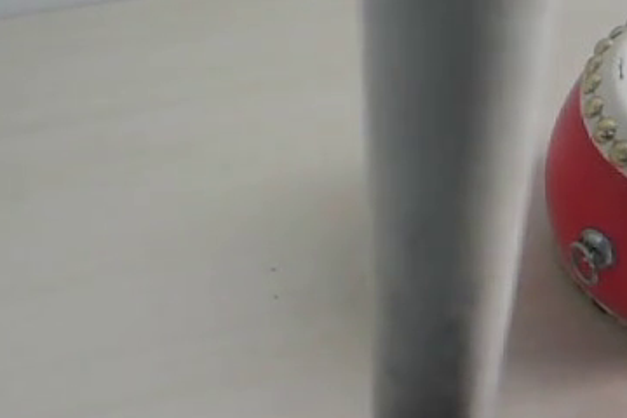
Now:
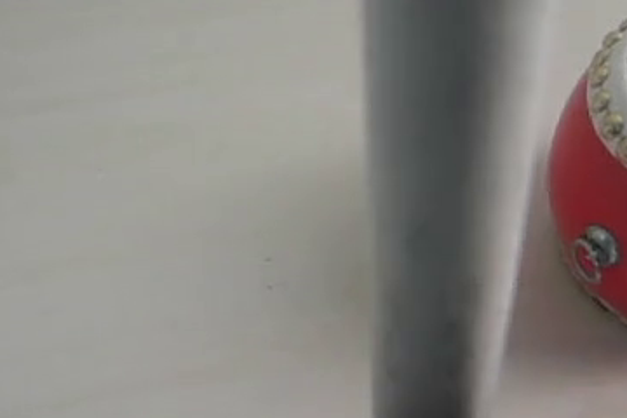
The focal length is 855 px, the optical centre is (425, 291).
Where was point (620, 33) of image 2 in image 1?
[611, 41]
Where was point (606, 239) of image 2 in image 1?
[602, 242]
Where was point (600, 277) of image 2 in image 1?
[597, 279]
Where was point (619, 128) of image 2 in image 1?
[611, 132]
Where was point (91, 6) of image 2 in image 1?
[93, 25]
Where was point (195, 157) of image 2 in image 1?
[198, 171]
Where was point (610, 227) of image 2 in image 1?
[605, 230]
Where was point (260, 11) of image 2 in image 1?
[258, 26]
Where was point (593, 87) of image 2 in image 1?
[585, 94]
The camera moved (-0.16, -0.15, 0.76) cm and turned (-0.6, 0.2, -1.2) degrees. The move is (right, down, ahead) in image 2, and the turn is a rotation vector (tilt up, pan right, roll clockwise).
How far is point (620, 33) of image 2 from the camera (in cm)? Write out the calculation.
Same point in image 1: (611, 41)
Lens distortion: small
Corrected for the turn = (611, 41) rotated by (0.6, -0.2, 1.2) degrees = (614, 35)
Disparity in x = 614 - 620 = -6 px, too small to triangulate
Depth by eye ~ 36.8 cm
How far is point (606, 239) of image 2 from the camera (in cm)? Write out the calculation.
Same point in image 1: (602, 242)
Lens distortion: small
Corrected for the turn = (602, 242) rotated by (0.6, -0.2, 1.2) degrees = (600, 237)
Disparity in x = 600 - 606 = -6 px, too small to triangulate
Depth by eye ~ 35.3 cm
